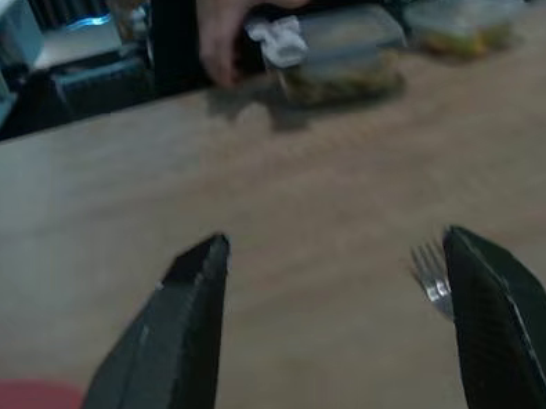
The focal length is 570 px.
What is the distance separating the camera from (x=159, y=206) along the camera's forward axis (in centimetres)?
45.4

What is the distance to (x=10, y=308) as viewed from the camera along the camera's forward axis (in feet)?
1.236

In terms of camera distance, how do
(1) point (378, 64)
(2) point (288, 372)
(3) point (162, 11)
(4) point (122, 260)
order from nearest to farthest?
(2) point (288, 372), (4) point (122, 260), (1) point (378, 64), (3) point (162, 11)

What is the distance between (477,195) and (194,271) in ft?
1.079

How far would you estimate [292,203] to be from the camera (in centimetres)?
41.8

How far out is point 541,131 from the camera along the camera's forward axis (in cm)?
43.2

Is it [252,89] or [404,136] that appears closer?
[404,136]

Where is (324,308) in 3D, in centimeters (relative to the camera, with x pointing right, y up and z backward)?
(2.9, -5.9, -32.2)

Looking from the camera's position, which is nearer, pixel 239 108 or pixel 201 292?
pixel 201 292

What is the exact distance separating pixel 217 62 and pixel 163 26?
258mm

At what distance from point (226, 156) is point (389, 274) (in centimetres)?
22.0

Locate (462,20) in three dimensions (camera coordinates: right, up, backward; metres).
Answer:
(0.206, 0.201, -0.600)

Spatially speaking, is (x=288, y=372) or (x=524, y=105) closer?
(x=288, y=372)

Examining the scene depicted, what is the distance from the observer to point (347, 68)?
548 mm

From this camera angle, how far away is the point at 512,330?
0.078m

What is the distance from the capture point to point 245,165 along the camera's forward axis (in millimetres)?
483

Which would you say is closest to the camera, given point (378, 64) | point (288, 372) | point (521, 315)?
point (521, 315)

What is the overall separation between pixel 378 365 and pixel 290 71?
0.342 metres

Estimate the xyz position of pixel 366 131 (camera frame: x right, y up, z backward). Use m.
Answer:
(0.083, 0.064, -0.491)

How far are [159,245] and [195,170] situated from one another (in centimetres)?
10.5

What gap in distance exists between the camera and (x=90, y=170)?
0.537 m

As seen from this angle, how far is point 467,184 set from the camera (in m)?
0.393

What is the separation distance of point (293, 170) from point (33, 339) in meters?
0.224
